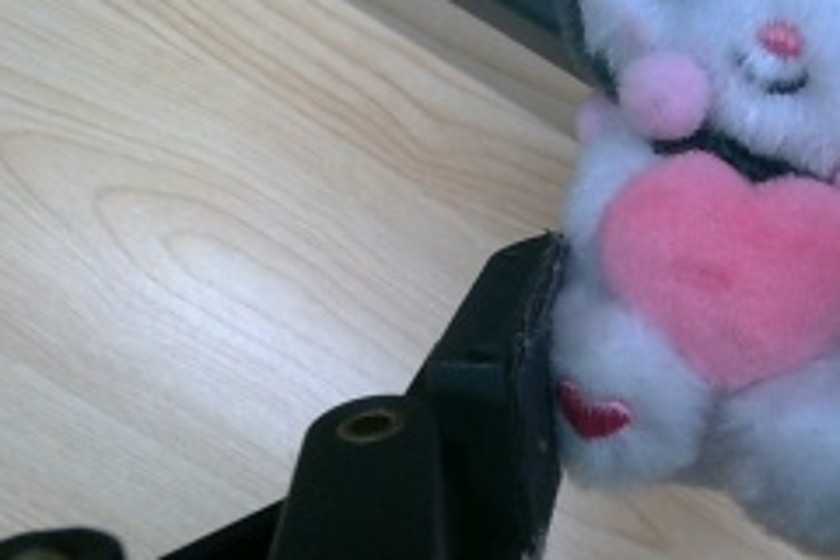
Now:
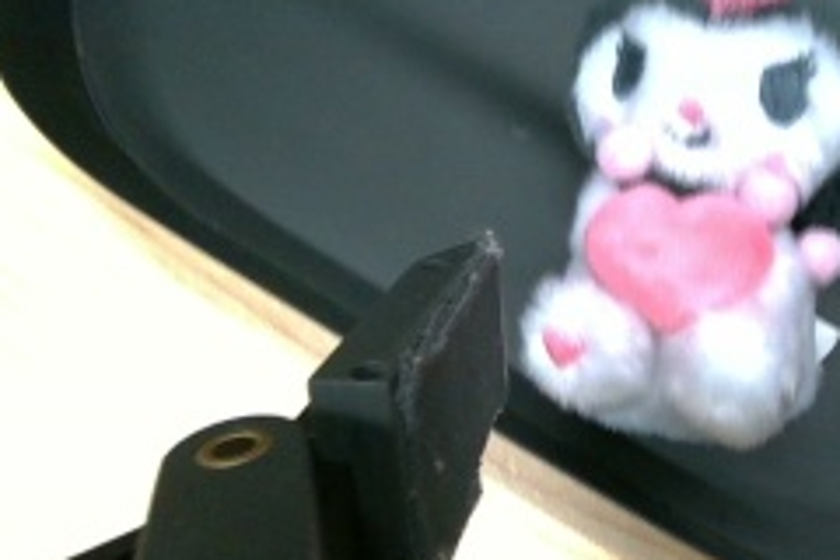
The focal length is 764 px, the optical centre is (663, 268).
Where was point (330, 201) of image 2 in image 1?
out of view
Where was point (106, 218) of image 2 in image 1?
out of view
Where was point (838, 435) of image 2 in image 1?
hidden
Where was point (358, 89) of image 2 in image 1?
out of view
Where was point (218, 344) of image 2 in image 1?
out of view
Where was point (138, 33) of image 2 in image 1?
out of view
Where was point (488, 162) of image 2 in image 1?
out of view
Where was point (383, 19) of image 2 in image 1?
out of view
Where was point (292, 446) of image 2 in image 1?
on the gripper
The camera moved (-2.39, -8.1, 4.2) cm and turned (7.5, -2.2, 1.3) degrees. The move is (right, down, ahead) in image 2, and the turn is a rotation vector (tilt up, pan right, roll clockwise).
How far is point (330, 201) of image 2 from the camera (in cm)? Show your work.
Match in image 1: out of view, so can't triangulate
Depth by eye ≈ 18.1 cm
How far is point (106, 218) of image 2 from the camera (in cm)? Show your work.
Match in image 1: out of view, so can't triangulate
Depth by eye ≈ 18.1 cm
